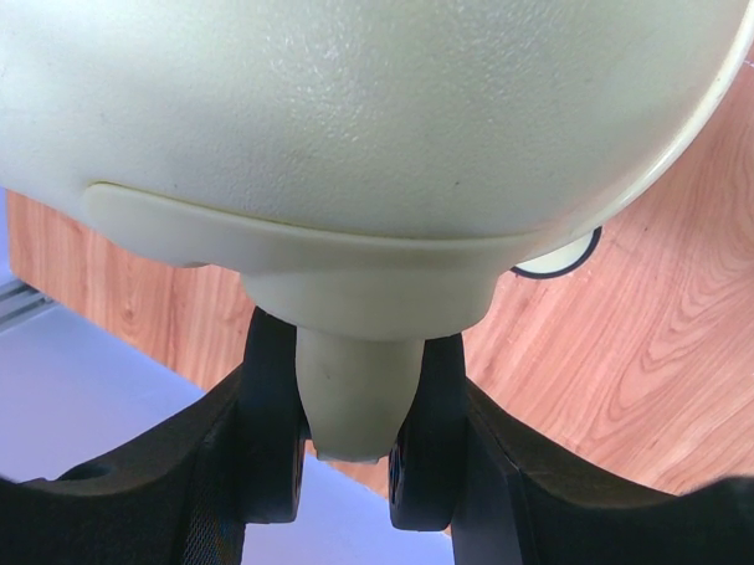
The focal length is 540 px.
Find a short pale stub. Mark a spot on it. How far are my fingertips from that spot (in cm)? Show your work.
Where the fingertips would meet: pixel (362, 370), depth ~ 14.9 cm
Short pale stub: pixel (357, 391), depth ~ 9.3 cm
Ahead = object depth - fingertip depth = 9.3 - 14.9 = -5.6 cm
Right of the fingertips ~ -0.1 cm
Down from the fingertips ~ -0.3 cm
Straight-line distance = sqrt(ahead**2 + right**2 + down**2) = sqrt((-5.6)**2 + (-0.1)**2 + (-0.3)**2) = 5.6 cm
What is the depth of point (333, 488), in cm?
49.7
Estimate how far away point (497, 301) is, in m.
0.35
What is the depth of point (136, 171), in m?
0.06
